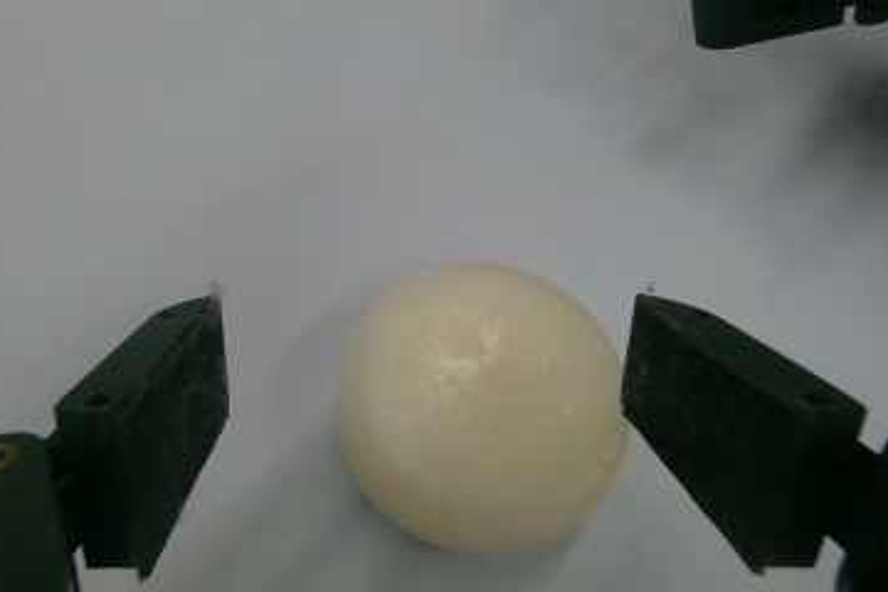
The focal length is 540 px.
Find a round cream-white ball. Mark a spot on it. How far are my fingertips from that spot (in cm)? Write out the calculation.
Where the fingertips would meet: pixel (415, 331), depth ≈ 11.4 cm
Round cream-white ball: pixel (484, 425), depth ≈ 11.2 cm
Forward = object depth - fingertip depth = 11.2 - 11.4 = -0.2 cm
Right of the fingertips ≈ 1.4 cm
Down from the fingertips ≈ 2.0 cm
Straight-line distance = √(forward² + right² + down²) = √((-0.2)² + 1.4² + 2.0²) = 2.4 cm
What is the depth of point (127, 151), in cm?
19.7
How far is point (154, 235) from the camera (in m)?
0.177
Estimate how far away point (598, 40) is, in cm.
24.0
